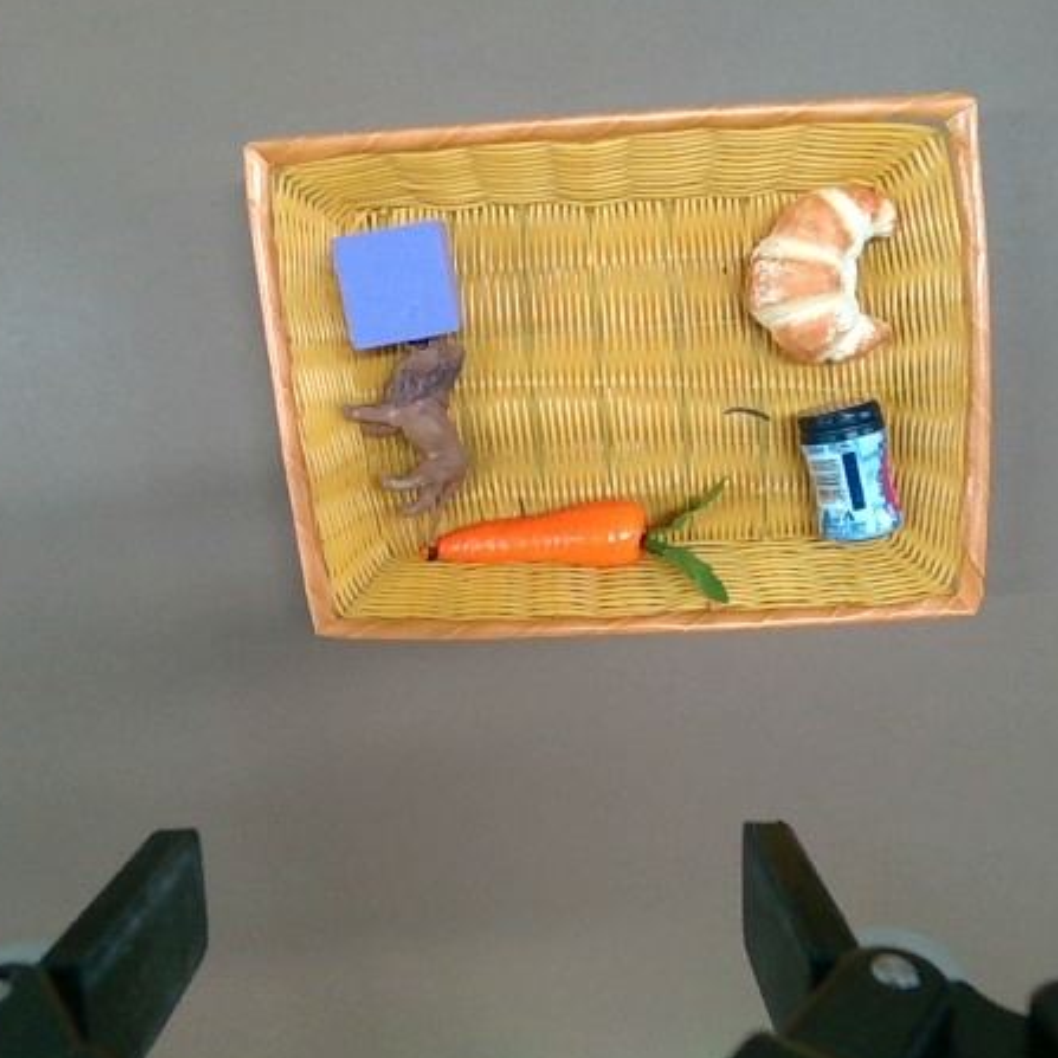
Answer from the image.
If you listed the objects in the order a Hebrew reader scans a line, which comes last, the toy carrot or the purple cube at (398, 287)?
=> the purple cube
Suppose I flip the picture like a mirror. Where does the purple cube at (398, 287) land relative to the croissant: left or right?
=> right
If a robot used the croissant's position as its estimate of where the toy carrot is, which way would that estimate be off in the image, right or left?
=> right
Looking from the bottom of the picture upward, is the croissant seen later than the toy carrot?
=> yes
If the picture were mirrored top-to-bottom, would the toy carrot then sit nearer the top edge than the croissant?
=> yes
